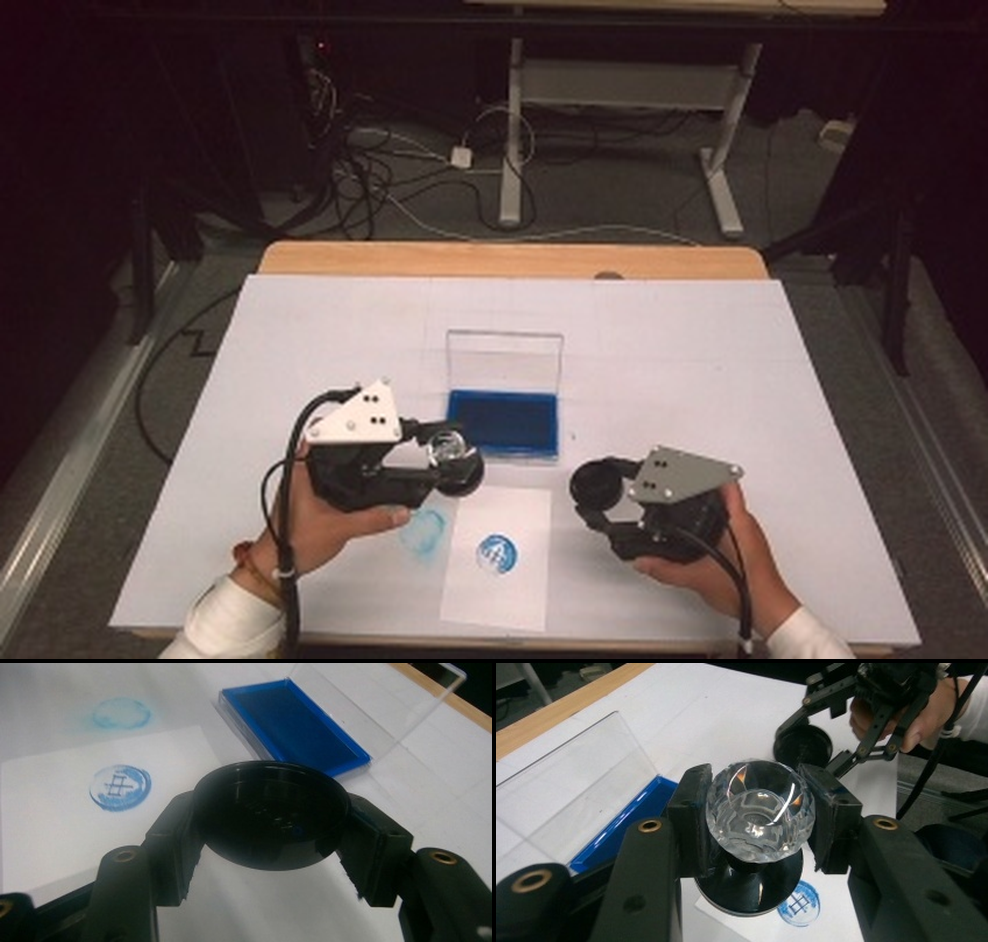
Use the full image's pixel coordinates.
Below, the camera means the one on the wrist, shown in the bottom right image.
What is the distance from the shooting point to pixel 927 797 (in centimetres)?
125.9

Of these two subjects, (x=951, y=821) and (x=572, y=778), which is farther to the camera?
(x=951, y=821)

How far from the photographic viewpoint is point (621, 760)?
274mm

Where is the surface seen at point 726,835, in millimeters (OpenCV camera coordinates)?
(-5, 11, 87)

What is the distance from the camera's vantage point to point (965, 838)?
35.1cm

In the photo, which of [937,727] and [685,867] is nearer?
[685,867]

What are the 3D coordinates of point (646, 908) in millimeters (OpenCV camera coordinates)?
(-19, 21, 50)

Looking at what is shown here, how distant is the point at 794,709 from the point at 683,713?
19.0 centimetres

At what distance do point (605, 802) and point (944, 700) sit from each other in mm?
365

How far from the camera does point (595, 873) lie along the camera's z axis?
2.77 inches

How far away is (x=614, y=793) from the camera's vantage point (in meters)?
0.305

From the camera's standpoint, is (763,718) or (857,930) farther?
(763,718)

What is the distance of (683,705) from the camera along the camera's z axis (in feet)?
1.447

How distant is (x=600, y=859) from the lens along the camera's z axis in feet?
0.764

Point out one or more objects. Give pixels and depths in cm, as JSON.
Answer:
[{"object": "cap", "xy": [802, 745], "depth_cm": 23.8}, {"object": "stamp", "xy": [800, 905], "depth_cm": 22.7}]

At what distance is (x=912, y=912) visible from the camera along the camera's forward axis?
0.162ft

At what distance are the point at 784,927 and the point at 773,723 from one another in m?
0.310

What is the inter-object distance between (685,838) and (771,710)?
40.3 centimetres
